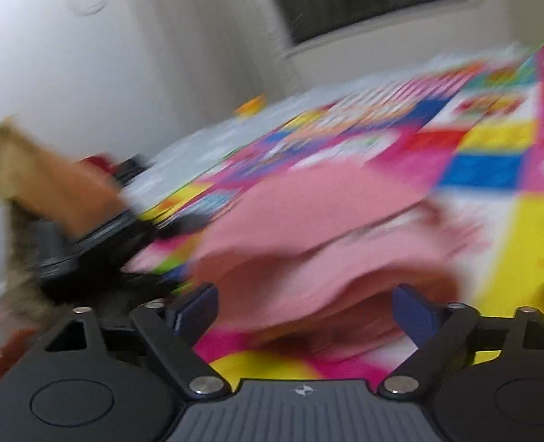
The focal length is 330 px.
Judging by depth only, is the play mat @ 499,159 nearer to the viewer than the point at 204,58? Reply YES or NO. YES
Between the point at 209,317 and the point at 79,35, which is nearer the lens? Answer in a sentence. The closer one is the point at 209,317.
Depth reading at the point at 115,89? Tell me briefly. 68.2 inches or so.
